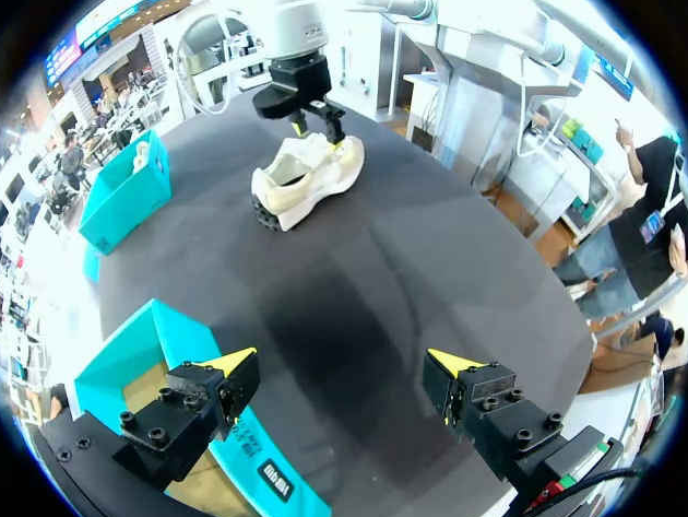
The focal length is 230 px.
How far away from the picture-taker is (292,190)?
1.263 feet

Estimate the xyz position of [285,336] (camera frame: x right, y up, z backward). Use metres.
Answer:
(-0.089, -0.118, -0.331)

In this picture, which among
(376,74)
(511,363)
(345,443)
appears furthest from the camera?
(376,74)

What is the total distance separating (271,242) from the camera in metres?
0.415

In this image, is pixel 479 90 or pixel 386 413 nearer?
pixel 386 413

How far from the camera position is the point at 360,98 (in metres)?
2.292

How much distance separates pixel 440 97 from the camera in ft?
2.337

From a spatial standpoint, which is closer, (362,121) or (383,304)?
(383,304)

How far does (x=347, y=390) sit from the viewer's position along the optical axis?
29.1 cm

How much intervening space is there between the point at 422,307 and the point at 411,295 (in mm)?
27

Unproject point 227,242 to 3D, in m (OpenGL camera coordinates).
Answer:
(-0.231, 0.034, -0.418)

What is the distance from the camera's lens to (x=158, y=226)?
17.64 inches

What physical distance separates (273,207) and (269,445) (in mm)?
386

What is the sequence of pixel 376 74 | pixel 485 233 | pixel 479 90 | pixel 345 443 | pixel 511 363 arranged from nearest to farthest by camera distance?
pixel 345 443
pixel 511 363
pixel 485 233
pixel 479 90
pixel 376 74

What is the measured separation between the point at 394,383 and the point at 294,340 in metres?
0.163

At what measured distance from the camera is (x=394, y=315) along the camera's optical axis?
1.136 ft

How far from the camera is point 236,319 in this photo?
0.342 metres

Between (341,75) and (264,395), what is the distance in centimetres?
372.1

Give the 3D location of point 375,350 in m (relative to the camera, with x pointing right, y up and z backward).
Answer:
(0.046, -0.135, -0.321)

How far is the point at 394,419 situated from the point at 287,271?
0.958 feet

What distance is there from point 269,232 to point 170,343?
0.279 metres

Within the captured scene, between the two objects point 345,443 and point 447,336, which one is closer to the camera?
point 345,443

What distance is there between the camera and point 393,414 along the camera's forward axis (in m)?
0.271
